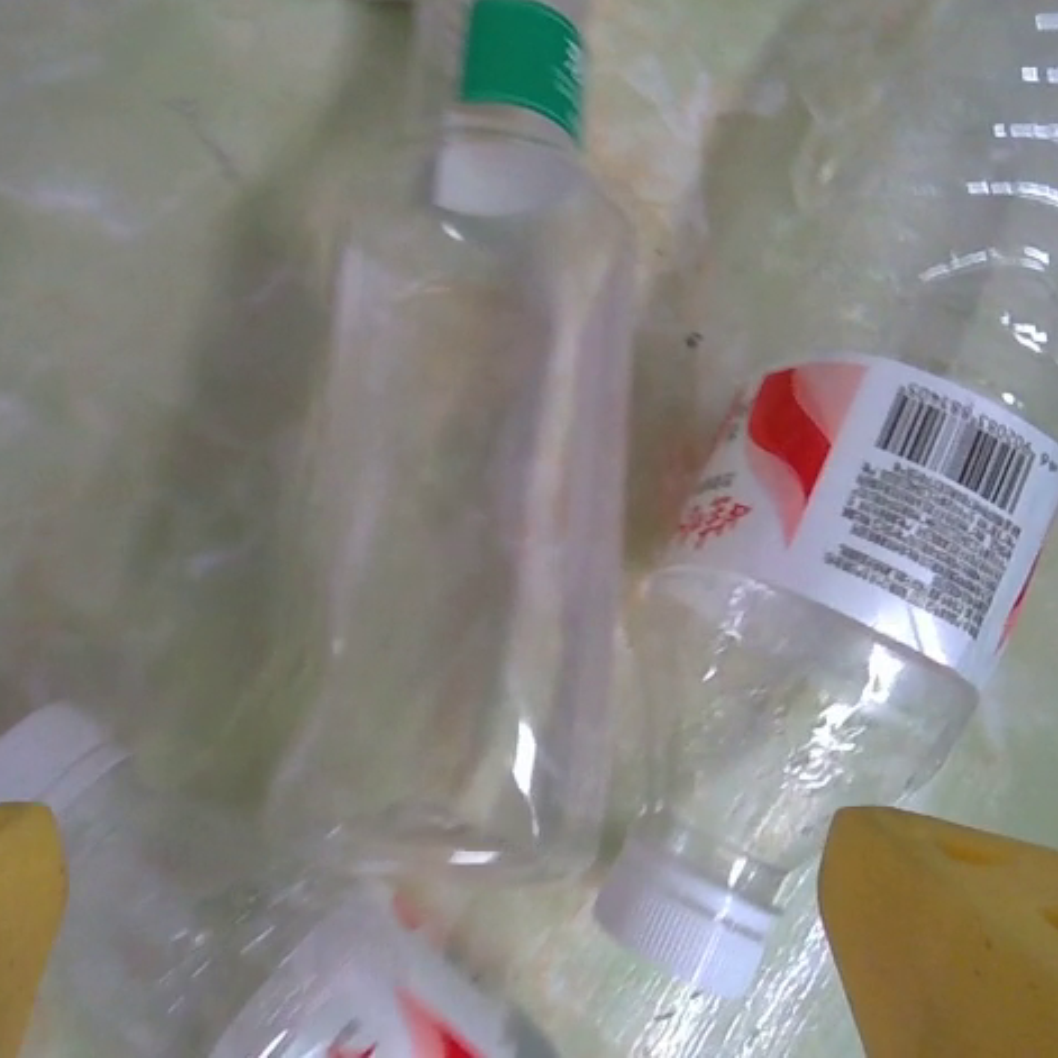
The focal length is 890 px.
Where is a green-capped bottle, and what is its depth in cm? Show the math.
Pixel: (457, 524)
Edges: (315, 418), (624, 443)
Apparent size = √((624 - 315)² + (443 - 418)²) = 310 px
Physical size ≈ 7.7 cm
Distance from the camera = focal length · physical size / apparent size = 890 · 7.7 / 310 = 22.1 cm
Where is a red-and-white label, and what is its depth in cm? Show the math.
Pixel: (865, 486)
Edges: (833, 606), (923, 374)
Apparent size = √((923 - 833)² + (606 - 374)²) = 249 px
Physical size ≈ 4.6 cm
Distance from the camera = focal length · physical size / apparent size = 890 · 4.6 / 249 = 16.4 cm
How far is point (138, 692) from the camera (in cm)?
20.6
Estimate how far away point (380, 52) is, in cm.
23.1
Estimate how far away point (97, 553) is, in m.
0.210
